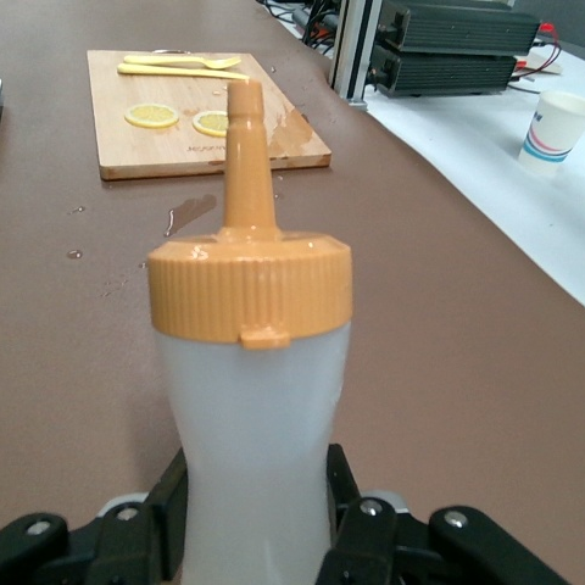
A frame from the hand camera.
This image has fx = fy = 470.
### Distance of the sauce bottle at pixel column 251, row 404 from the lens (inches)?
5in

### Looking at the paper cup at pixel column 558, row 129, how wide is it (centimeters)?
6cm

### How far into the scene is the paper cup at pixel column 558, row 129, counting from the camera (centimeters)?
57cm

